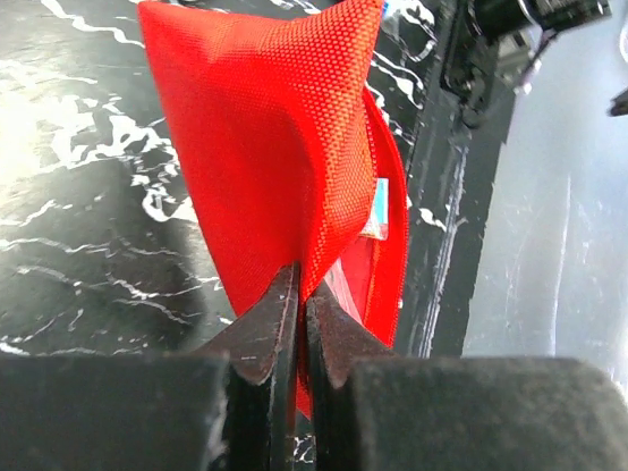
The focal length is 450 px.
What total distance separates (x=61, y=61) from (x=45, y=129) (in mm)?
44

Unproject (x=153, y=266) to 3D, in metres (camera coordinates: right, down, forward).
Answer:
(-0.107, 0.020, 0.296)

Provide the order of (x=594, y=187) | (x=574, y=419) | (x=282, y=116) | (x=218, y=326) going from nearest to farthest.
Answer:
(x=574, y=419) < (x=282, y=116) < (x=218, y=326) < (x=594, y=187)

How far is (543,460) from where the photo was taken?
0.030 m

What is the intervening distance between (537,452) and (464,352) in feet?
1.536

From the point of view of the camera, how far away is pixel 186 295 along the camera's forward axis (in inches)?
12.14

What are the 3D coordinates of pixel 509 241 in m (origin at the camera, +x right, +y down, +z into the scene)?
(0.221, 0.006, 0.503)

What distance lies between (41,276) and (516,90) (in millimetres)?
507

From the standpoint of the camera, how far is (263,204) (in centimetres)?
13.4

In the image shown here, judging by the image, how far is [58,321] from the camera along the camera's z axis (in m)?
0.267

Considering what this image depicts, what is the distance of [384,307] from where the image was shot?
196 mm

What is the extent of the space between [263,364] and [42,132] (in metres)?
0.257

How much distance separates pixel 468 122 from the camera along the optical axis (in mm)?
463

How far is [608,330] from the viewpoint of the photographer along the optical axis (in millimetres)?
629

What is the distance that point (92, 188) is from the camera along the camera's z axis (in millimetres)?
276

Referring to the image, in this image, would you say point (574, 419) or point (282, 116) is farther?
point (282, 116)

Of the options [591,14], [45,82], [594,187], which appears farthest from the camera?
[594,187]

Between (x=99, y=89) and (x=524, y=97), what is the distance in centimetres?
46.0

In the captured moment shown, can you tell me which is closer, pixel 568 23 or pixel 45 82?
pixel 45 82

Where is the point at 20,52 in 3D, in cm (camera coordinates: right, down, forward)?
(-17.3, -10.8, 25.5)

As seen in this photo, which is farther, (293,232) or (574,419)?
(293,232)

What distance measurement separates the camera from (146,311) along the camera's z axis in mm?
294

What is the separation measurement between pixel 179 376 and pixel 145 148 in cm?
28.8
